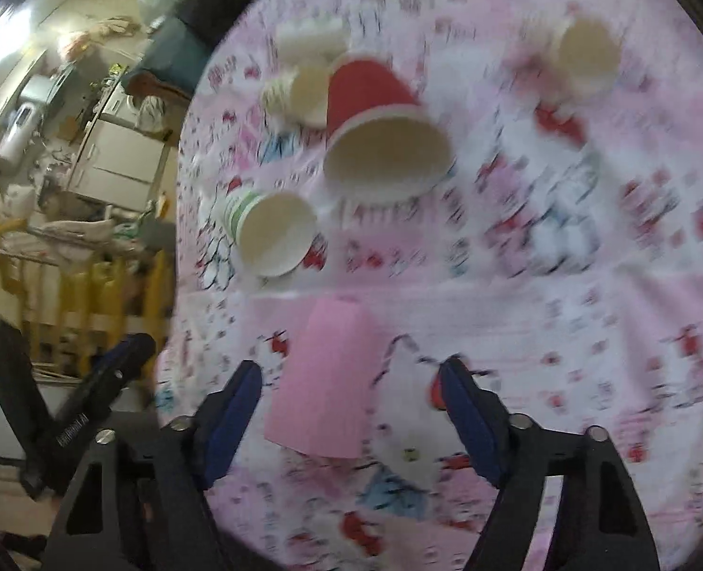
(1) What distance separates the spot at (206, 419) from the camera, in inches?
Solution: about 3in
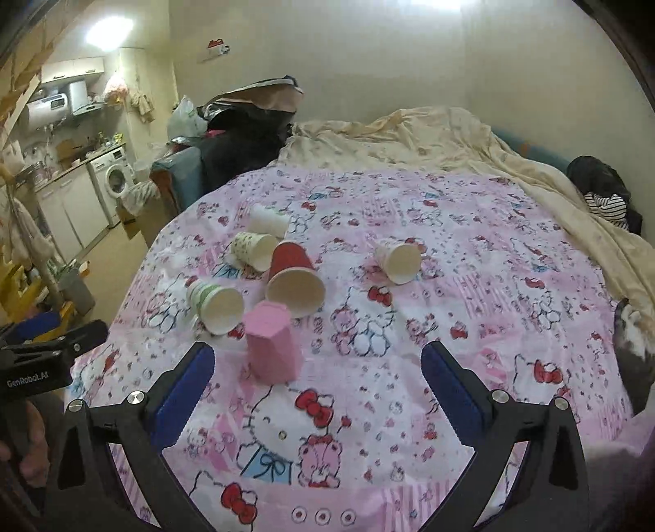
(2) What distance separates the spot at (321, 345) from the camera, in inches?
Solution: about 13in
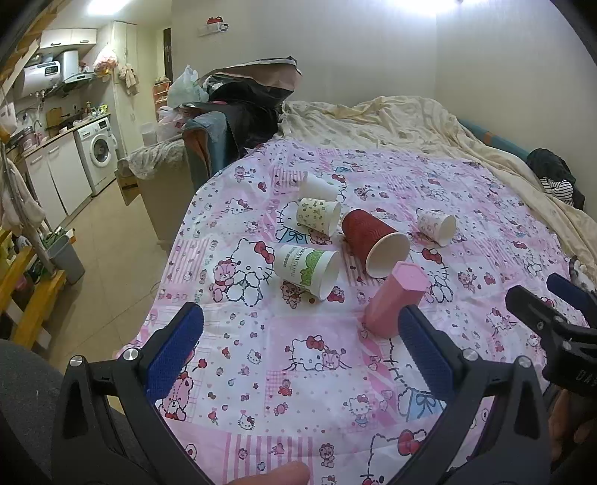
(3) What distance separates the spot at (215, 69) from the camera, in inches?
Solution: about 42in
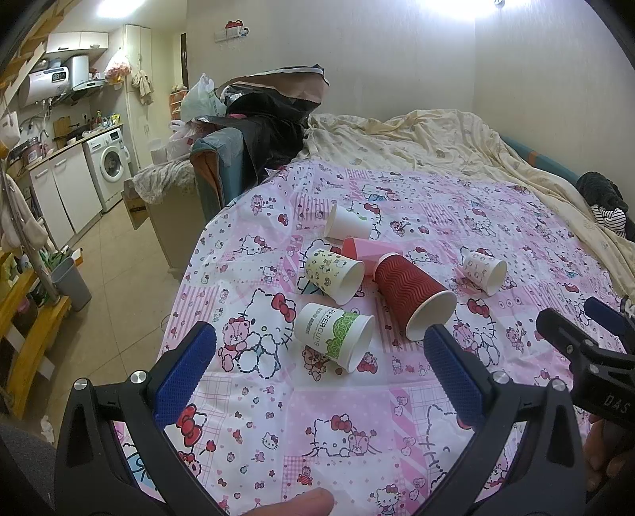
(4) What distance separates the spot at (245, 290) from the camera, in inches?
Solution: about 14in
